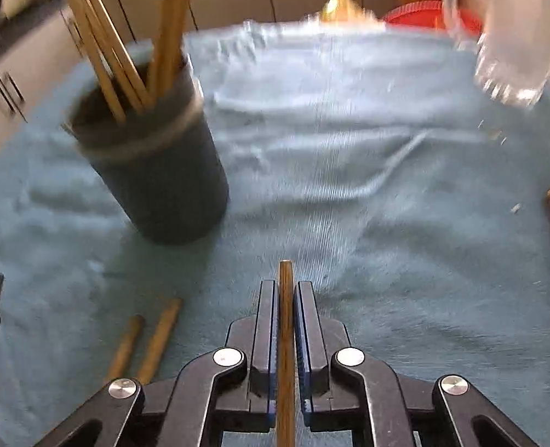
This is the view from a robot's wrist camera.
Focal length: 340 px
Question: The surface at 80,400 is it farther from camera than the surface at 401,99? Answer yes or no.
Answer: no

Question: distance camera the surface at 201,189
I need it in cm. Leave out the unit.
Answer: 20.2

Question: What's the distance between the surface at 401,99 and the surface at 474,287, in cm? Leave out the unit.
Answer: 18.1

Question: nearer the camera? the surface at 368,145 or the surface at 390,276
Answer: surface at 390,276

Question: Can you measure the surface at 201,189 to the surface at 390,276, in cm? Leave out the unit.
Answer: 12.4

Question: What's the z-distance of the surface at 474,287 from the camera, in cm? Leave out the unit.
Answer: 17.2

